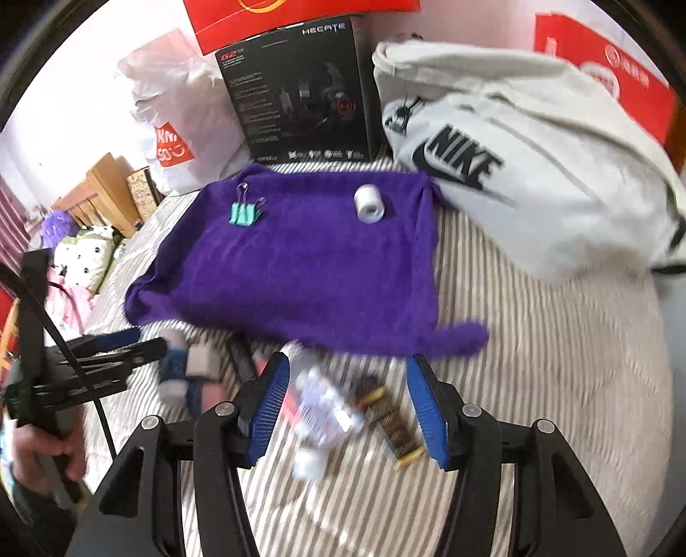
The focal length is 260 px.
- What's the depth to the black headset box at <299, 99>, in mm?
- 295 mm
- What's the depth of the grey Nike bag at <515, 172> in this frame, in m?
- 0.176 m
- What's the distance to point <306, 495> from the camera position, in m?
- 0.155 m
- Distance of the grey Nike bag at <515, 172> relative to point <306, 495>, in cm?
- 31.2 cm
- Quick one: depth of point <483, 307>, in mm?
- 219 mm
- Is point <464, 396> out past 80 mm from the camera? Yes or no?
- yes
